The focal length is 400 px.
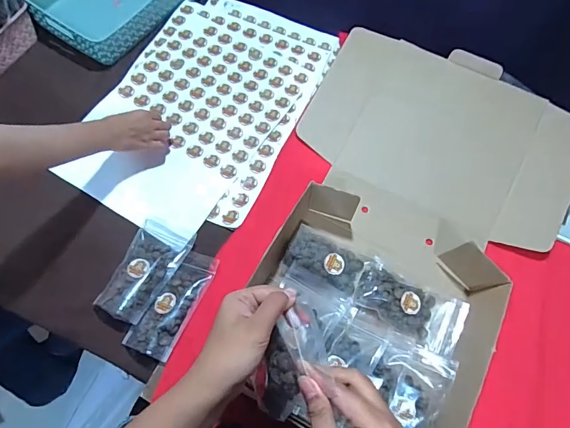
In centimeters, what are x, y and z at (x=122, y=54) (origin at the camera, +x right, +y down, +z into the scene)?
(-34.4, -33.8, 84.0)

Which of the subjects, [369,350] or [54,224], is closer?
[369,350]

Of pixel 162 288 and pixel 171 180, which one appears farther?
pixel 171 180

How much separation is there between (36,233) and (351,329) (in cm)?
53.1

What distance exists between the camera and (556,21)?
2.210 ft

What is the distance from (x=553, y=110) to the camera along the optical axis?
0.678 metres

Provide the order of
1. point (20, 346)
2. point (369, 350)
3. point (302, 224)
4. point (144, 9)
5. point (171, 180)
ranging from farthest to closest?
point (20, 346), point (144, 9), point (171, 180), point (302, 224), point (369, 350)

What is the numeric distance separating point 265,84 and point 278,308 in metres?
0.604

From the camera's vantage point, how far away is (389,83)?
0.777 meters

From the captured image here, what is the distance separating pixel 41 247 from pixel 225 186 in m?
0.319

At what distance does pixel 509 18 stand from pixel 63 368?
1.443 metres

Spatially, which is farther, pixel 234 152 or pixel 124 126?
pixel 234 152

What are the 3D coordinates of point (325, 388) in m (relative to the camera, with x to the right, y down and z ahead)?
(0.033, 0.140, 0.319)

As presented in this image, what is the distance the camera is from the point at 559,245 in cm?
69.5

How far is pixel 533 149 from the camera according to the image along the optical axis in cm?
69.2

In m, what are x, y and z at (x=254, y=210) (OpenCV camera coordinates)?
(-0.053, -0.007, 0.695)

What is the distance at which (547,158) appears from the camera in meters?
0.686

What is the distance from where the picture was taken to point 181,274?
64.4cm

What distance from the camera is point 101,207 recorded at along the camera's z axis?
696 mm

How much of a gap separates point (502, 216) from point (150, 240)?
1.994ft

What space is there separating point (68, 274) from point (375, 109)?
63.2cm

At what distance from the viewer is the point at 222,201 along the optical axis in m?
0.718

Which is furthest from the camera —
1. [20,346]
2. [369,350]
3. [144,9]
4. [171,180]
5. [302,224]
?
[20,346]
